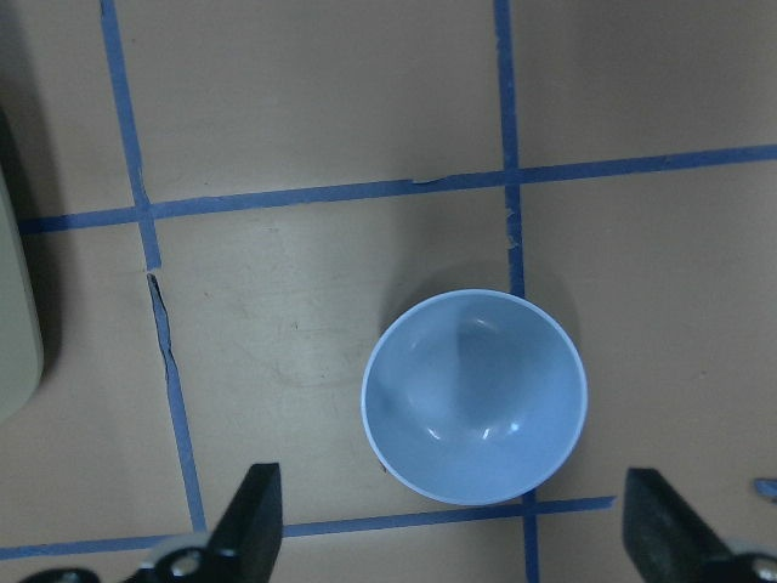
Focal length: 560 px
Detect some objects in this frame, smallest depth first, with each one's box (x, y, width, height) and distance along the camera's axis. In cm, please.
- white plastic object: [0, 171, 42, 252], 35.9 cm
- light blue bowl: [362, 289, 226, 216], 38.7 cm

